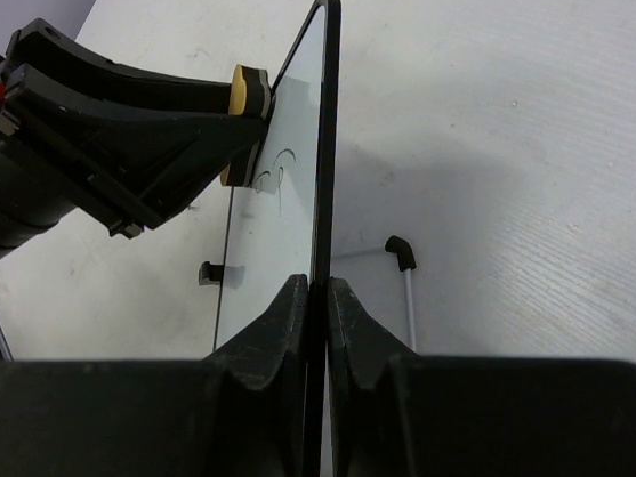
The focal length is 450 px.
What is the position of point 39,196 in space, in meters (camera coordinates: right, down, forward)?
(-0.142, -0.021, 0.227)

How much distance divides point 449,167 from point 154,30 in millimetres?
415

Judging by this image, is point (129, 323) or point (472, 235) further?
point (129, 323)

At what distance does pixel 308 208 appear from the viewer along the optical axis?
0.16 meters

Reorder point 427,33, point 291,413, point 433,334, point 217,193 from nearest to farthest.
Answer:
point 291,413 < point 433,334 < point 427,33 < point 217,193

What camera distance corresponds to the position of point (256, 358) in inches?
3.14

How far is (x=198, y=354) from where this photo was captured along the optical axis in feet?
1.20

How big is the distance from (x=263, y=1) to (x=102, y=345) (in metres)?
0.37

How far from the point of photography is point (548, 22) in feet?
0.88

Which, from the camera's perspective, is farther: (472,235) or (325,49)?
(472,235)

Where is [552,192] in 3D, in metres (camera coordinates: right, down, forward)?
(0.130, -0.026, 0.247)

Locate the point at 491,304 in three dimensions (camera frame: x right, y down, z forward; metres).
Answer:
(0.097, 0.037, 0.252)

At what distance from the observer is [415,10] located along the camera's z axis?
32.4 cm

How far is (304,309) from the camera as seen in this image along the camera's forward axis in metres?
0.11

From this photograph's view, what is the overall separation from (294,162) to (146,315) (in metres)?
0.29

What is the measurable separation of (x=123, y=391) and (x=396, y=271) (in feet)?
0.86

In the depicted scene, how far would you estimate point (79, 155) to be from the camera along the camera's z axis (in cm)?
20.9

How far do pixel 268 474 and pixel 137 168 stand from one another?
204 mm

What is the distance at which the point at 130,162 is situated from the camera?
0.23 m

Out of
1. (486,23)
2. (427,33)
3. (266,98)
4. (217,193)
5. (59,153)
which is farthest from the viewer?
(217,193)

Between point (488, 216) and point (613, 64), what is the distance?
0.11 meters

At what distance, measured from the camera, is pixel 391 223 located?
0.30 meters

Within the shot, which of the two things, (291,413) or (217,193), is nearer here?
(291,413)
